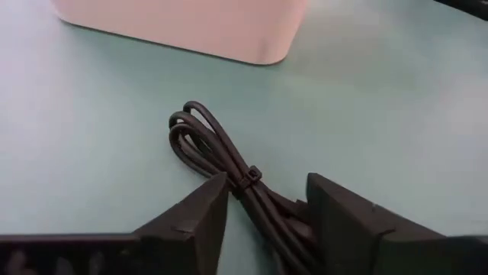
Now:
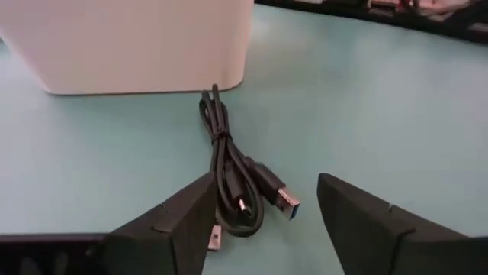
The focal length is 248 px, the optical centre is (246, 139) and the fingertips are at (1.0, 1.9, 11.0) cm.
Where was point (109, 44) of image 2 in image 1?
out of view
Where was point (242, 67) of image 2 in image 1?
[289, 44]
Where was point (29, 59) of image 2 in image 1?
out of view
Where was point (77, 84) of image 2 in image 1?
[91, 16]
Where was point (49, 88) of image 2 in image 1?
[62, 14]
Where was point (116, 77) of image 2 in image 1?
[135, 18]
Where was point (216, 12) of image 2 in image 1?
out of view
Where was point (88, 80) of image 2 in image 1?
[103, 14]
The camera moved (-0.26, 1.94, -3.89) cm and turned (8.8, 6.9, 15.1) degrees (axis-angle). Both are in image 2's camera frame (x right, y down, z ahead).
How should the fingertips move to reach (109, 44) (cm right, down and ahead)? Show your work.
Match in image 1: out of view, so can't triangulate
Depth ≈ 17.8 cm
Right of the camera ≈ -10.0 cm
Down from the camera ≈ -6.9 cm
Offset = (right, down, depth) − fingertips = (-10.0, -6.9, 17.8) − (1.0, 1.9, 11.0) = (-11.0, -8.8, 6.8) cm
Is that point where the fingertips would close? no
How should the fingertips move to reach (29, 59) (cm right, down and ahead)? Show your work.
Match in image 1: out of view, so can't triangulate
Depth ≈ 18.3 cm
Right of the camera ≈ -16.3 cm
Down from the camera ≈ -6.0 cm
Offset = (right, down, depth) − fingertips = (-16.3, -6.0, 18.3) − (1.0, 1.9, 11.0) = (-17.3, -7.9, 7.3) cm
Is that point where the fingertips would close? no
